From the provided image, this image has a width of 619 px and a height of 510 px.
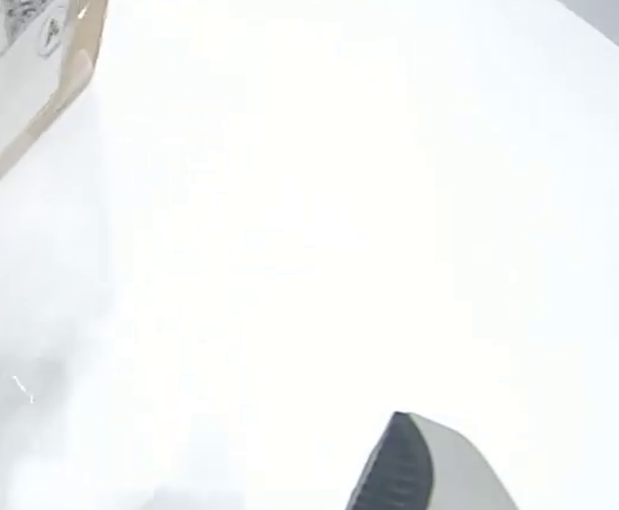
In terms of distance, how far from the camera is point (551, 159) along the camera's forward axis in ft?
1.06

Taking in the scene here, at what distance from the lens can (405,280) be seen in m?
0.26

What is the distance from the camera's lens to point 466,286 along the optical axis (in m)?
0.28

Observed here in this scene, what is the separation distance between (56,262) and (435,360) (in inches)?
6.18

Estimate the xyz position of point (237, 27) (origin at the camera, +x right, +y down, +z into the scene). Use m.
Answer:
(-0.033, -0.098, 0.279)

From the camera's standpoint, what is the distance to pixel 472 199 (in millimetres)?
294

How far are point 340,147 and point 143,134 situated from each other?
0.280 ft

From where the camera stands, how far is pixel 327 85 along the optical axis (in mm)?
286

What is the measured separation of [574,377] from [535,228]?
68mm

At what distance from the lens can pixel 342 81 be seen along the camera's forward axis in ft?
0.95

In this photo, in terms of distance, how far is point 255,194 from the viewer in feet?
0.82

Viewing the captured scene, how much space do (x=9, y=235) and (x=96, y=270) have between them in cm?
3.5

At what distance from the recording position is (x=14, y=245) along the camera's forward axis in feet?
0.65

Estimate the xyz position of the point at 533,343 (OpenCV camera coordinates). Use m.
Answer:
(0.092, 0.040, 0.278)

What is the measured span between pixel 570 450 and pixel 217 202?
17.7 centimetres

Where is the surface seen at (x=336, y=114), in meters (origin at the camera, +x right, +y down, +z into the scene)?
(0.009, -0.058, 0.281)

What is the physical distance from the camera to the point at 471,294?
274mm
